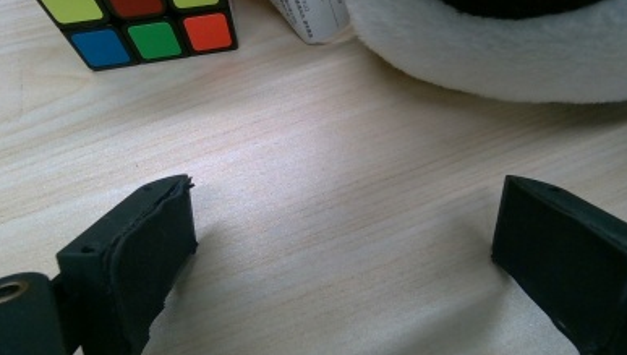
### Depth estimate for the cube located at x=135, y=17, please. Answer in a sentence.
Relative to the camera, the cube located at x=135, y=17 sits at a depth of 11.4 cm.

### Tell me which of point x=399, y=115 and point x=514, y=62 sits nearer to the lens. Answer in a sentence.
Between point x=399, y=115 and point x=514, y=62, the one that comes first in depth is point x=514, y=62.

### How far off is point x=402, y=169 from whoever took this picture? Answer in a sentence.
The camera is separated from point x=402, y=169 by 11.2 cm.

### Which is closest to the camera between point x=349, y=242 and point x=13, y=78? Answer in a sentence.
Between point x=349, y=242 and point x=13, y=78, the one closer to the camera is point x=349, y=242.

